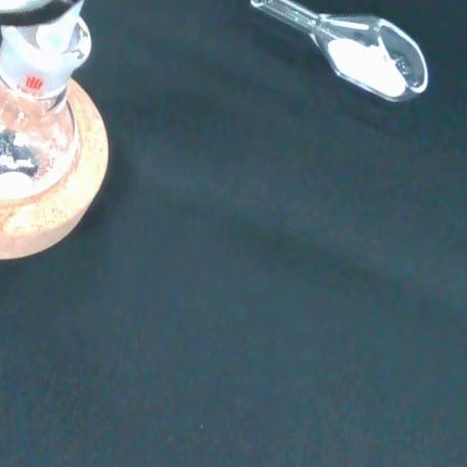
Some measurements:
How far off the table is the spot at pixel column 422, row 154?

It's 0.0cm up.

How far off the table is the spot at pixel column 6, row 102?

Its height is 5.8cm.

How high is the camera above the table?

It's 25.8cm up.

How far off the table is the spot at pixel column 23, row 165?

It's 3.5cm up.

